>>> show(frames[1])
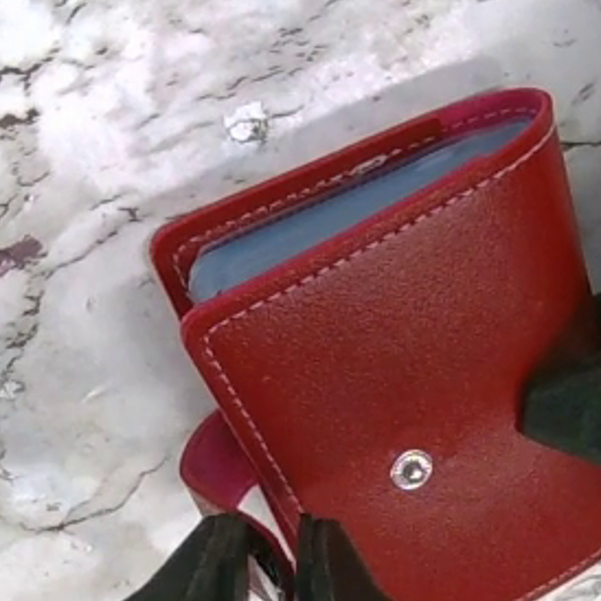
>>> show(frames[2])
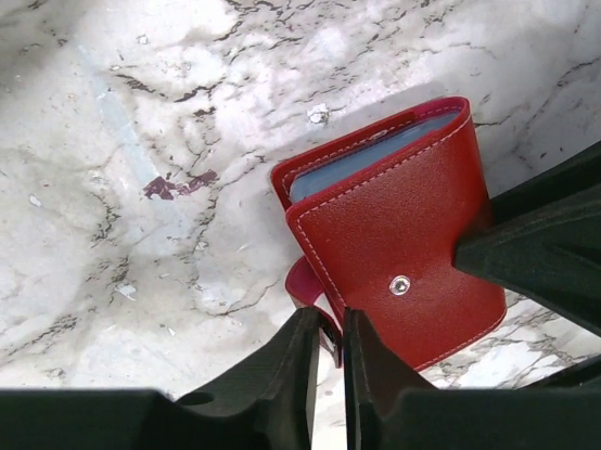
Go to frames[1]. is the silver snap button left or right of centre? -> right
